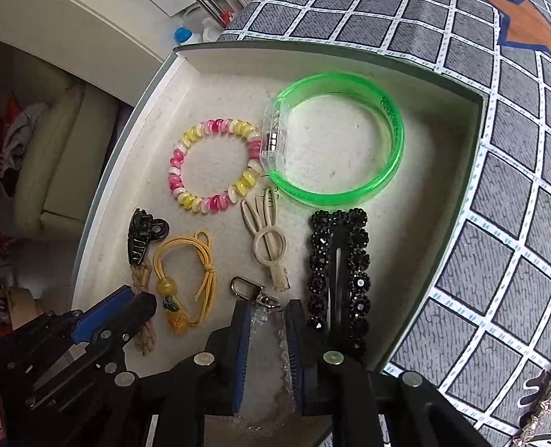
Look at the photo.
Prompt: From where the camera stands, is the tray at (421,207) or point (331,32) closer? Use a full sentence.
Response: Of the tray at (421,207) and point (331,32), the one in front from the camera's view is the tray at (421,207).

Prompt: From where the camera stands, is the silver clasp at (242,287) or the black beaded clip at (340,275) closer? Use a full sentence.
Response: Of the silver clasp at (242,287) and the black beaded clip at (340,275), the one in front from the camera's view is the black beaded clip.

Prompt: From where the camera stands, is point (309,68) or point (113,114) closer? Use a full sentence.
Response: Of point (309,68) and point (113,114), the one in front from the camera's view is point (309,68).

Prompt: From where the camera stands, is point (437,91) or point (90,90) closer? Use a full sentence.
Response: Of point (437,91) and point (90,90), the one in front from the camera's view is point (437,91).

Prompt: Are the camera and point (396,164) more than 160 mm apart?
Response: No

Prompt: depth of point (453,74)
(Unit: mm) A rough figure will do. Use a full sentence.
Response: The camera depth at point (453,74) is 115 mm.

